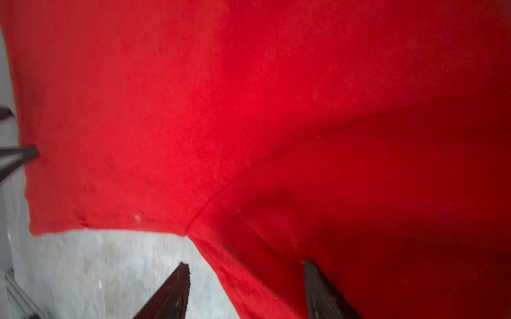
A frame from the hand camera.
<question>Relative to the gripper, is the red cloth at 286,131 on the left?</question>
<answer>nope</answer>
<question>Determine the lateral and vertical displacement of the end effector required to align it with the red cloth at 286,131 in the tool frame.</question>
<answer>right: 23 millimeters, then up: 61 millimeters</answer>
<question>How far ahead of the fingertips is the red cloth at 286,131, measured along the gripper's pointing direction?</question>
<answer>33 millimeters</answer>
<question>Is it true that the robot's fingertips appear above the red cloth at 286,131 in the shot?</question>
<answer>nope</answer>
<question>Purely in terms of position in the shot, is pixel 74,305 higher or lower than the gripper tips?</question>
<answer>lower</answer>
